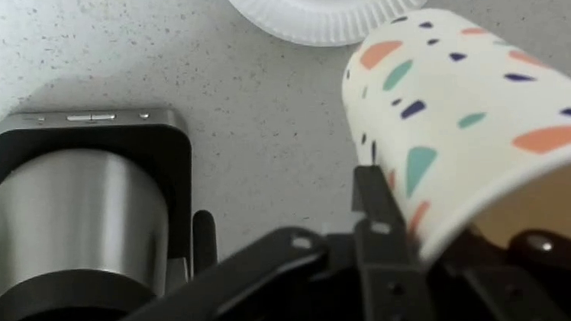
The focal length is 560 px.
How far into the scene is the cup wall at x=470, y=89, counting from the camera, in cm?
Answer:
15.0 centimetres
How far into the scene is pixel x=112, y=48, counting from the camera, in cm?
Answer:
47.8 centimetres
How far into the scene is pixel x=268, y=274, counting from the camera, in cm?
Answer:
10.9 centimetres
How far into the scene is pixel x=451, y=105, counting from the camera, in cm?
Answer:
14.8 centimetres
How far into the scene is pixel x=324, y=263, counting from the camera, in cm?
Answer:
12.1 centimetres
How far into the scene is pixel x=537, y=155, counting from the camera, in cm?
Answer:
11.7 centimetres
